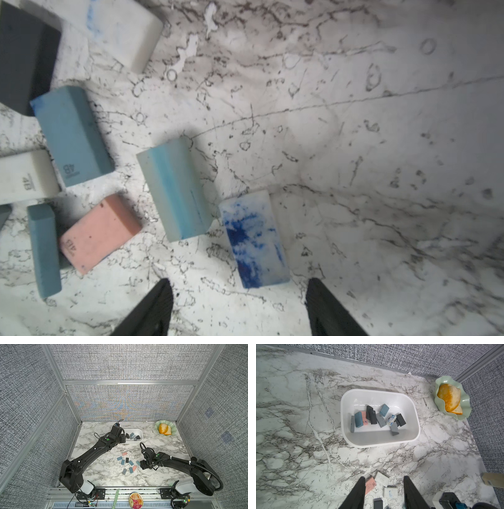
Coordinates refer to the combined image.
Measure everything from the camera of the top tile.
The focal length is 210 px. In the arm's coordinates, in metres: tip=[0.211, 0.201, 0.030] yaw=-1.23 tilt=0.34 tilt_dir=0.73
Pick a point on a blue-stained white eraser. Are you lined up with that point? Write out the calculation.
Blue-stained white eraser: at (254, 239)
Spot straight below the gripper: (245, 275)
Gap right in the image ≈ 0.004 m
Gap up in the image ≈ 0.019 m
Image right, in the arm's axes = (cos(yaw), sin(yaw)) = (cos(-1.23), sin(-1.23)) = (0.334, -0.942)
Image up, in the arm's axes = (-sin(yaw), cos(yaw)) = (0.942, 0.334)
Move = gap right · image right + gap up · image up = 0.004 · (0.334, -0.942) + 0.019 · (0.942, 0.334) = (0.019, 0.003) m
Target = tip + move = (0.211, 0.201) + (0.019, 0.003) = (0.230, 0.204) m
Length of the move = √(0.019² + 0.003²) = 0.019 m
Lined up (within 0.02 m)? 0.019 < 0.02, so yes
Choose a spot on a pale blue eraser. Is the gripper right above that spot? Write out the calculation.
Pale blue eraser: at (175, 191)
Spot straight below the gripper: (245, 275)
Gap right in the image ≈ -0.033 m
Gap up in the image ≈ 0.041 m
Image right, in the arm's axes = (cos(yaw), sin(yaw)) = (cos(-1.23), sin(-1.23)) = (0.334, -0.942)
Image up, in the arm's axes = (-sin(yaw), cos(yaw)) = (0.942, 0.334)
Move = gap right · image right + gap up · image up = -0.033 · (0.334, -0.942) + 0.041 · (0.942, 0.334) = (0.028, 0.045) m
Target = tip + move = (0.211, 0.201) + (0.028, 0.045) = (0.239, 0.246) m
Length of the move = √(0.028² + 0.045²) = 0.053 m
Lined up (within 0.02 m)? 0.053 ≥ 0.02, so no
